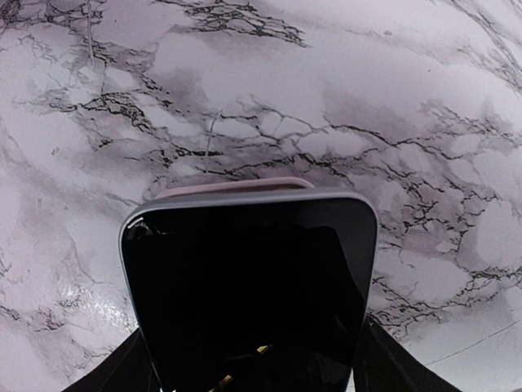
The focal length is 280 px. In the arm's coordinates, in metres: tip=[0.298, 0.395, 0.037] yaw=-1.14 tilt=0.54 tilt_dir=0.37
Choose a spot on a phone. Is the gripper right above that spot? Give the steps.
Phone: at (249, 273)
Going straight down, the gripper lands at: (257, 336)
Offset right in the image ~ -0.003 m
Offset up in the image ~ 0.025 m
Image right, in the arm's axes = (cos(yaw), sin(yaw)) = (cos(-1.14), sin(-1.14)) = (0.418, -0.909)
Image up, in the arm's axes = (-sin(yaw), cos(yaw)) = (0.909, 0.418)
Move = offset right * image right + offset up * image up = -0.003 * (0.418, -0.909) + 0.025 * (0.909, 0.418) = (0.021, 0.013) m
Goal = tip + move = (0.298, 0.395) + (0.021, 0.013) = (0.319, 0.408) m
Length of the move = sqrt(0.021**2 + 0.013**2) = 0.025 m
Lined up (within 0.02 m)? 0.025 >= 0.02, so no
